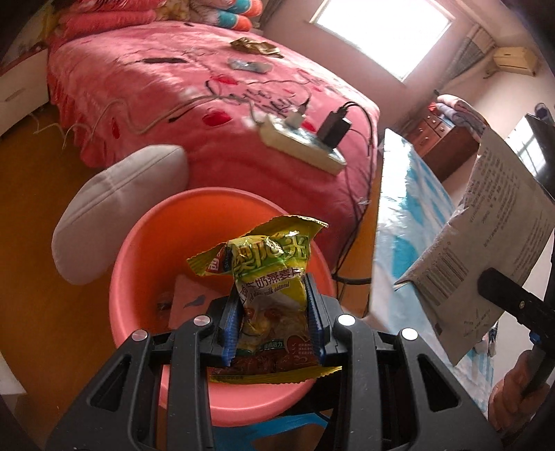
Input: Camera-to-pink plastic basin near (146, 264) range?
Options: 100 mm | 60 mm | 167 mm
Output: 167 mm
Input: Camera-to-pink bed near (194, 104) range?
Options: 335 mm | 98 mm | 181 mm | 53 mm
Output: 335 mm
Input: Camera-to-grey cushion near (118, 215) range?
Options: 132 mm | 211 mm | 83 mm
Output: 211 mm
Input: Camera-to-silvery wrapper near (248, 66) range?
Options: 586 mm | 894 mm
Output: 586 mm
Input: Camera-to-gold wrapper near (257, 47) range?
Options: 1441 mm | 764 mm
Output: 764 mm
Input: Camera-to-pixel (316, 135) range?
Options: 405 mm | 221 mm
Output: 405 mm
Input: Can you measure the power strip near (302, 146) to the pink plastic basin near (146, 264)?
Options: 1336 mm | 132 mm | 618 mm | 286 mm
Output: 286 mm
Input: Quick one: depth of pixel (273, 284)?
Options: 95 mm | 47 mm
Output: 95 mm
